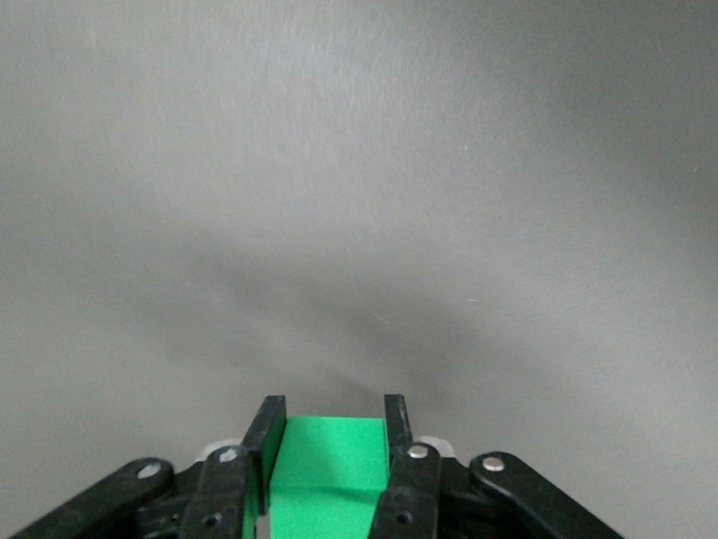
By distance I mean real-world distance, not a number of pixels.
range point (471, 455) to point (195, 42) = 0.269 m.
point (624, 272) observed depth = 0.235 m.
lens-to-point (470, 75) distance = 0.213 m.
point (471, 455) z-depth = 0.258 m.
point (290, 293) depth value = 0.236 m.
